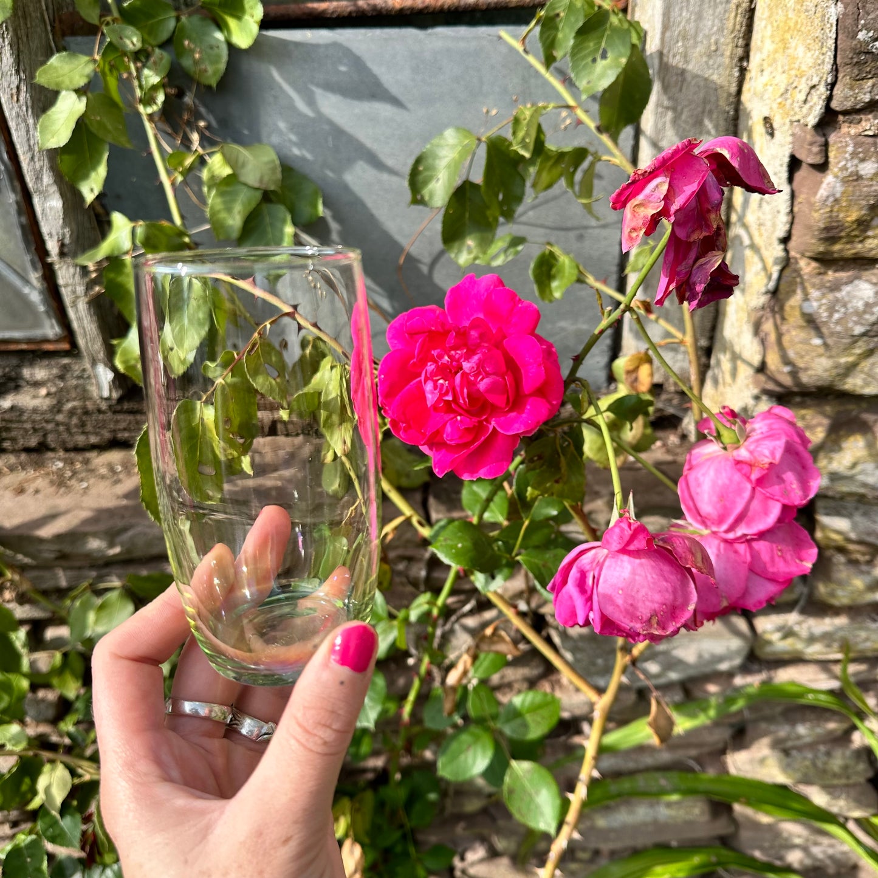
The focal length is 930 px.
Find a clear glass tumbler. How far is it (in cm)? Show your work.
Pixel: (262, 448)
Endpoints: (248, 251), (280, 683)
Apparent size = sqrt((280 - 248)**2 + (683 - 251)**2) = 433 px
Actual size ~ 13.6 cm
Depth = focal length * actual size / apparent size = 930 * 13.6 / 433 = 29.2 cm
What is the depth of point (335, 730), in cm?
27.5
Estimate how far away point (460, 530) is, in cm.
37.7
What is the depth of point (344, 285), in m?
0.280
